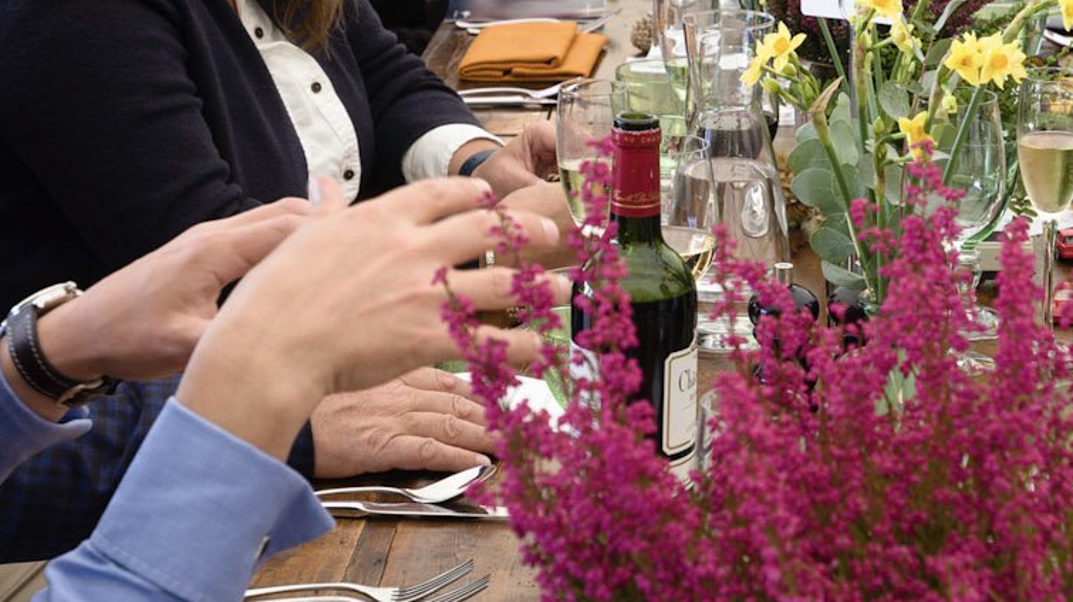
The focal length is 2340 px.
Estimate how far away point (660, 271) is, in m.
1.636
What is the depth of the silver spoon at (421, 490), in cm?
186.0
